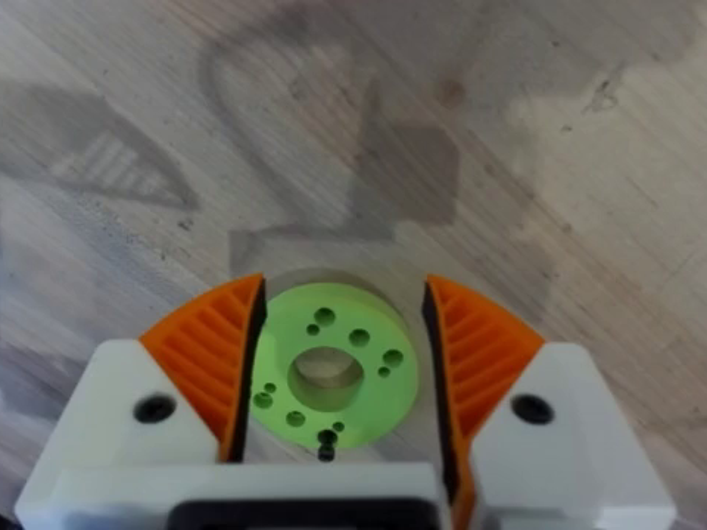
**Is pixel [170, 69] in front of pixel [389, 417], as seen from the camera? Return a boolean.**
true

**I need to know: is the small dark screw at [327, 436] over 7 in from the camera? Return a boolean.**
true

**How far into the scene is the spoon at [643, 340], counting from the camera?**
I can't find the spoon in this picture.

**Along the viewing direction, how far away is the lime-green disc?**
10.9 in

**Give me the depth of pixel [675, 221].**
9.6 in

